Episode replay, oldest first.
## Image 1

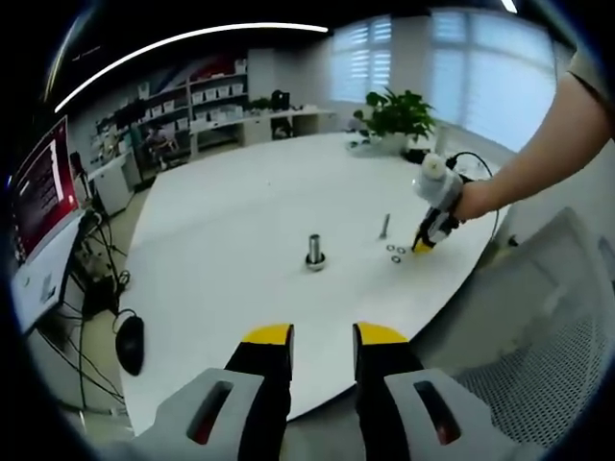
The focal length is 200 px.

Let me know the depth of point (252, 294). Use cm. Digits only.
31.9
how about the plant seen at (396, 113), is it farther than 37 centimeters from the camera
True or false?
true
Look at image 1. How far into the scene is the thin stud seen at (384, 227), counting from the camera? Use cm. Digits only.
42.4
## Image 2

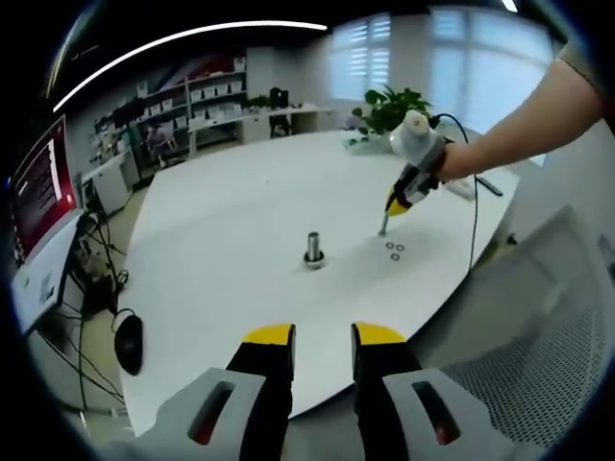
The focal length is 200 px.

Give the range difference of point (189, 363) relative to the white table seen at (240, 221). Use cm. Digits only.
-26.3
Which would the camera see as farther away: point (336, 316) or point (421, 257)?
point (421, 257)
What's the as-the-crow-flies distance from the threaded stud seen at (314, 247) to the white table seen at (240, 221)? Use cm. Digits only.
23.3
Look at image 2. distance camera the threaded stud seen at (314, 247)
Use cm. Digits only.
33.8
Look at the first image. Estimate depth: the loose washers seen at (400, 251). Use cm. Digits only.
40.3
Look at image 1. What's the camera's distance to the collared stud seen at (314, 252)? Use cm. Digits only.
34.3
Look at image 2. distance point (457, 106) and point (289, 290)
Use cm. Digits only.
264.0
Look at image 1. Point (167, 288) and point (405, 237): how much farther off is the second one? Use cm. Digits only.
12.8
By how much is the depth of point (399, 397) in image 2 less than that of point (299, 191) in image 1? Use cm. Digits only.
55.2
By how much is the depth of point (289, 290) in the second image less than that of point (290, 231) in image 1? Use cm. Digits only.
12.5
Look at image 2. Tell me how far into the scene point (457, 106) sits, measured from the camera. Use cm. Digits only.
161.7
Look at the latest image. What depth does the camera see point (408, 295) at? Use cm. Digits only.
31.3
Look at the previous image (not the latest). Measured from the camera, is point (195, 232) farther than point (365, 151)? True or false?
false
